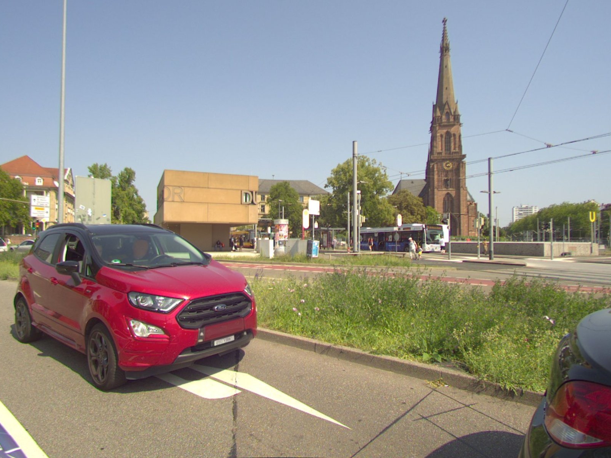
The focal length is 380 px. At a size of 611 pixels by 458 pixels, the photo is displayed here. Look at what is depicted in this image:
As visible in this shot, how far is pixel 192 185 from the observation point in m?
35.5

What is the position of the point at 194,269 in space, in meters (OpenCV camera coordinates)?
(-1.20, 0.42, 4.02)

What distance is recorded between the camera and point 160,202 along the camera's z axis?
39153mm

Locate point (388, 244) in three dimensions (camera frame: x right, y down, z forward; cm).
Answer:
(906, 164, 4288)

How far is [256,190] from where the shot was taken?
38.1 metres

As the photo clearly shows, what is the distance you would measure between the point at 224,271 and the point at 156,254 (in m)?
1.87

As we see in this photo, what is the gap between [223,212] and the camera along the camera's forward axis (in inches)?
1442

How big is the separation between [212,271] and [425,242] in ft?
117

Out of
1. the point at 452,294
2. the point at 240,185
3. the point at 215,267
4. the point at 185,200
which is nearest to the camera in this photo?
the point at 215,267

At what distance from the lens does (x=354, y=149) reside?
23000 mm

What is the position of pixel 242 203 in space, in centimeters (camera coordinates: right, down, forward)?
(-633, -249, 3745)

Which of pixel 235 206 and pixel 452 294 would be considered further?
pixel 235 206

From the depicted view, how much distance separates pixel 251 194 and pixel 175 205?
7.61m

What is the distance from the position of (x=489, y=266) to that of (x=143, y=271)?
23359 millimetres

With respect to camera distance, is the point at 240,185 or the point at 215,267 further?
the point at 240,185

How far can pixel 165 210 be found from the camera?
34373mm

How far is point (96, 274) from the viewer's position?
3.74m

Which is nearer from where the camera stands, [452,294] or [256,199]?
[452,294]

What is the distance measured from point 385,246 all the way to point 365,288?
3694 cm

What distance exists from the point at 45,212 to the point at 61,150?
113ft

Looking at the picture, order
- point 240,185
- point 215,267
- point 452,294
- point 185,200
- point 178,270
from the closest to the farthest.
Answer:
point 178,270 < point 215,267 < point 452,294 < point 185,200 < point 240,185

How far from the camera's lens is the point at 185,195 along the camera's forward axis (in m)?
35.1

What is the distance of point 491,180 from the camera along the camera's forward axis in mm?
27936
